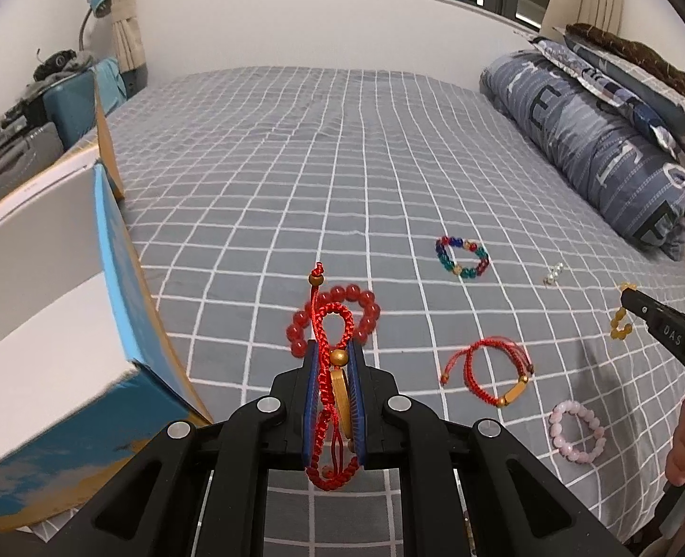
<question>What is the depth value of the point at (307, 494) (centimetres)? Roughly is fine. Leave out the unit.</question>
<answer>15</answer>
<question>how far behind the point at (290, 381), depth-wise, is the point at (370, 192) (centimetres)? Roughly is fine. Leave out the unit.</question>
<answer>31</answer>
<question>Tell me the distance between the point at (368, 402) and the point at (290, 381). Give it in centimetres. Roughly is fine. Leave out the unit.</question>
<answer>3</answer>
<question>Estimate the camera's range to the point at (146, 183). Give it in centimetres. Roughly is fine. Leave out the unit.</question>
<answer>39</answer>
<question>Which of these is closer to the viewer: the point at (368, 402) or the point at (429, 244)?</question>
<answer>point at (368, 402)</answer>
<question>How far is it from the point at (307, 494) over to the point at (429, 244) (centimetres)? Roughly is fine. Leave out the unit.</question>
<answer>28</answer>
<question>Compute the depth of the point at (195, 209) in camera coordinates. Give it in centimetres. Roughly is fine. Leave out the unit.</question>
<answer>34</answer>
<question>Using depth, how far is the point at (195, 209) from the point at (146, 183) (centimetres)? Roughly is fine. Leave out the unit.</question>
<answer>16</answer>
